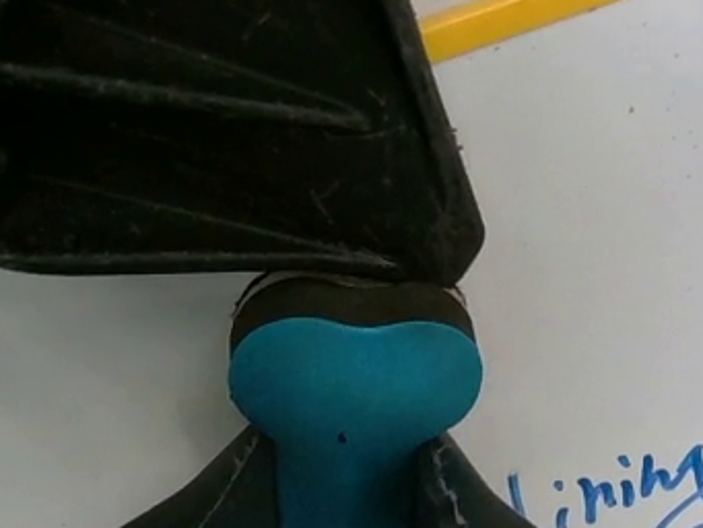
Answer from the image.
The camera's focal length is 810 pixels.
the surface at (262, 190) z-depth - 0.108m
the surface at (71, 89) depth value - 0.091m
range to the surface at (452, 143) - 0.111m
